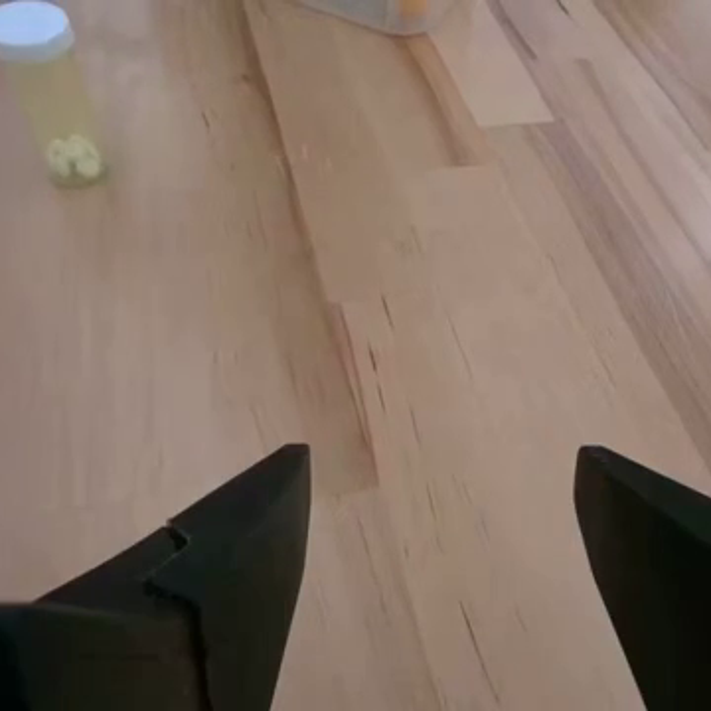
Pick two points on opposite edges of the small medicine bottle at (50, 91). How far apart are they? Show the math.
Real size: about 2.4 cm
Edge pixels: (21, 105), (82, 77)
Apparent size = sqrt((82 - 21)^2 + (105 - 77)^2) = 67 px
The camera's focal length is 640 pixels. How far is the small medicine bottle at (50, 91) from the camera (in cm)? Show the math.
Distance = focal length * real size / apparent size = 640 * 2.4 / 67 = 22.9 cm
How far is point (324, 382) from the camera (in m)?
0.220
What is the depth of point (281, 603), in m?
0.086
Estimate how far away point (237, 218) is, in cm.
25.7
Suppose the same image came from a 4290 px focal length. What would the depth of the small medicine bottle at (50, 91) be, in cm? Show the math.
Distance = focal length * real size / apparent size = 4290 * 2.4 / 67 = 153.7 cm
